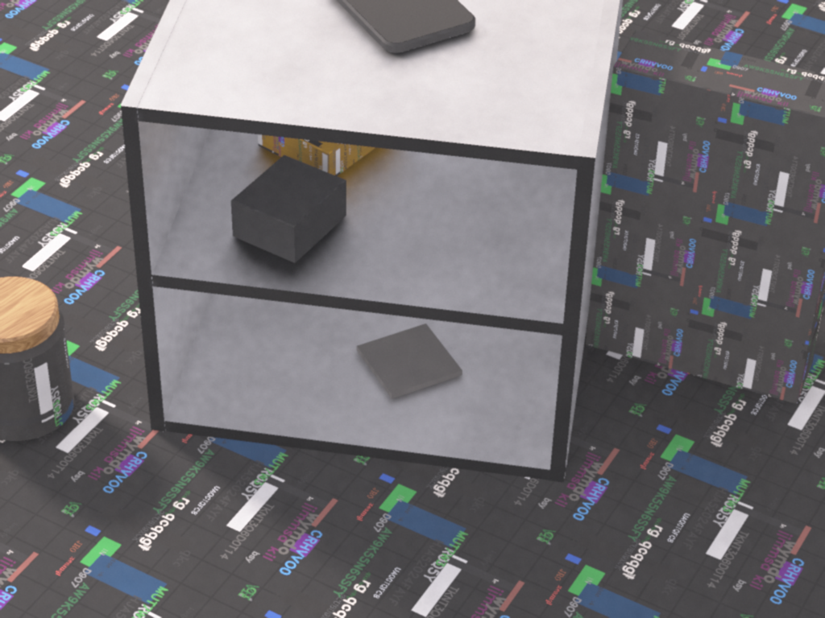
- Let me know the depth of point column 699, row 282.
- 1.55 m.
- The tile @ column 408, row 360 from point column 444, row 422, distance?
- 0.07 m.
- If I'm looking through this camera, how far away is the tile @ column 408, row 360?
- 1.60 m.
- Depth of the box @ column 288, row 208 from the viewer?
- 1.46 m.
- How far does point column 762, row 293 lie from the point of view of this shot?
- 1.54 m.
